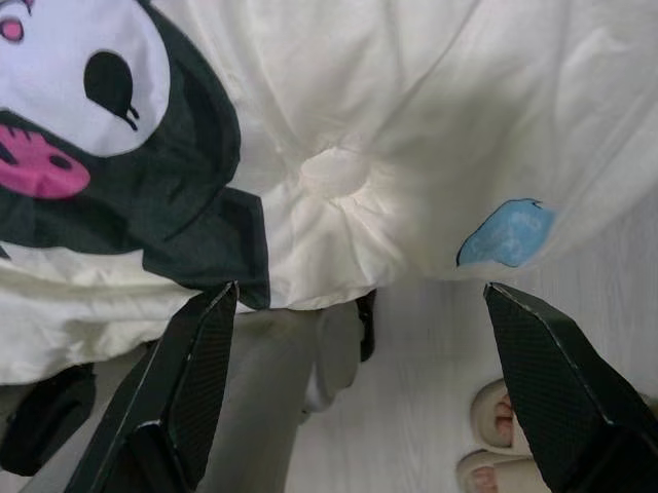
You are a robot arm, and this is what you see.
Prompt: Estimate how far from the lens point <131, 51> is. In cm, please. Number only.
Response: 14.6

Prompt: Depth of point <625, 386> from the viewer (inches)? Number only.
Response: 2.9

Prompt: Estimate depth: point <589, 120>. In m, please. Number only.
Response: 0.177

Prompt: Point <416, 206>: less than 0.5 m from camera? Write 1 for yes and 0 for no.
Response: 1

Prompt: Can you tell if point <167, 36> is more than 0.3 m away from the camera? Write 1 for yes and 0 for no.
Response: 0

